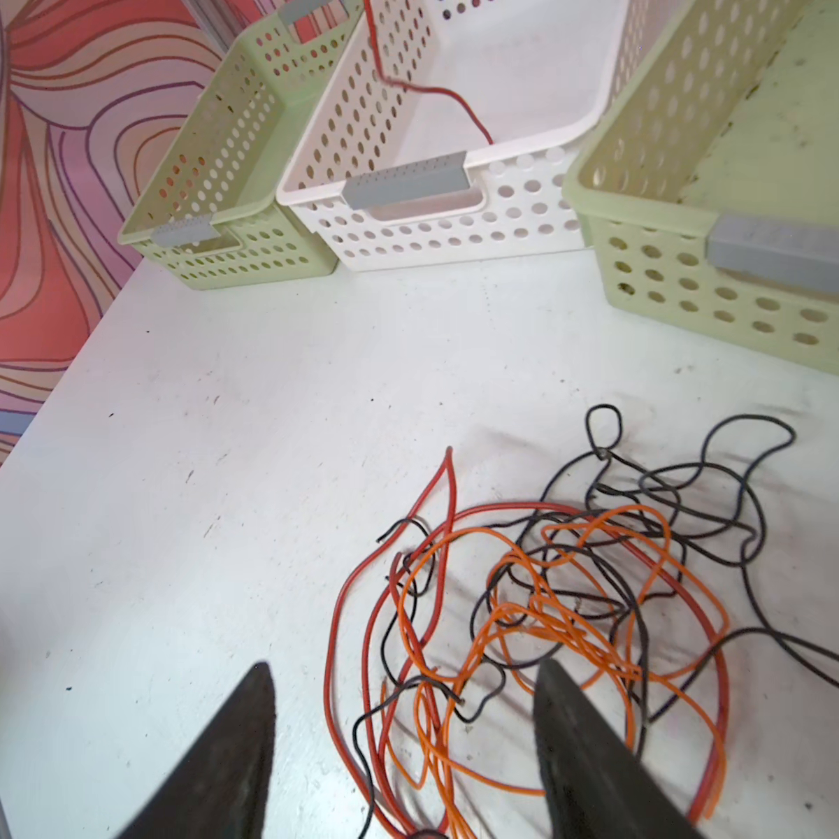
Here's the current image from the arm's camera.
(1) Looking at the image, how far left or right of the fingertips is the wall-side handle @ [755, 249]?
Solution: 11.7 cm right
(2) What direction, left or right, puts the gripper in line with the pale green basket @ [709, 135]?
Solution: right
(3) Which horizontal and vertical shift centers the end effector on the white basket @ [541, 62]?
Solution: 12.2 cm right and 15.6 cm up
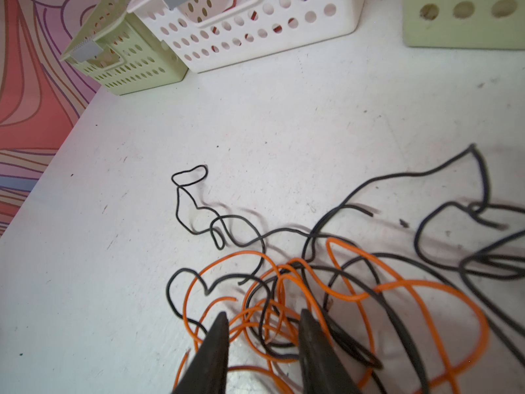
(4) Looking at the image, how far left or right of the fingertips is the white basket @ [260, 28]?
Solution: 0.3 cm right
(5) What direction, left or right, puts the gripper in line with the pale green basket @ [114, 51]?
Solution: left
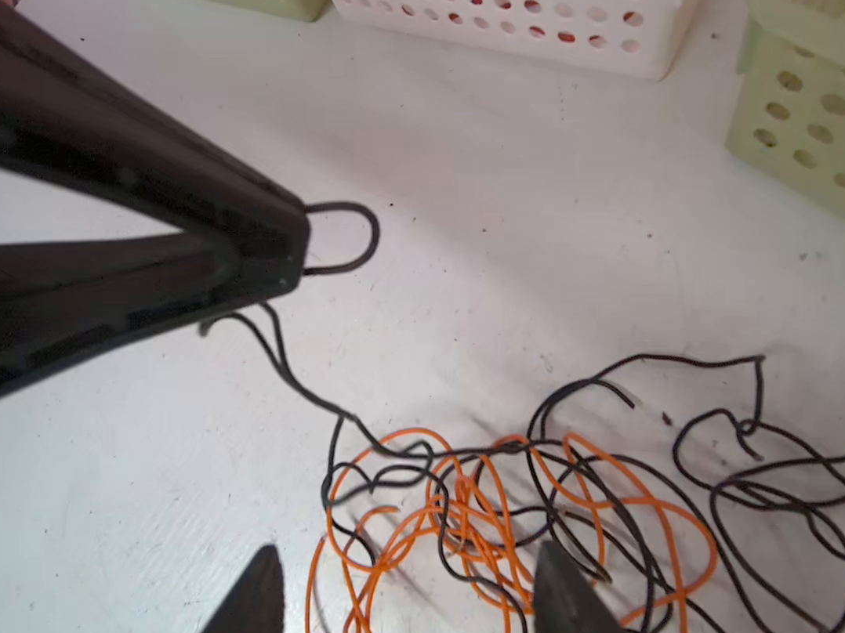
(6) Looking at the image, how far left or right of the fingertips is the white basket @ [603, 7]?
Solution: 8.8 cm right
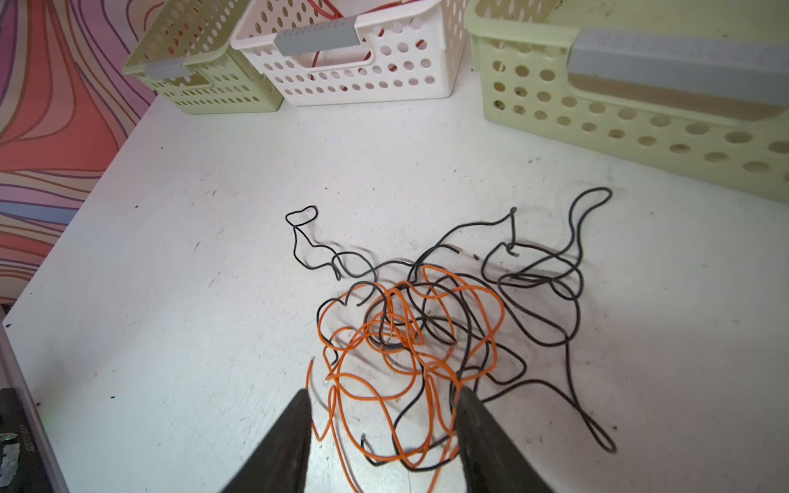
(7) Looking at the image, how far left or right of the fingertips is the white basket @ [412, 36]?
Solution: 2.8 cm right
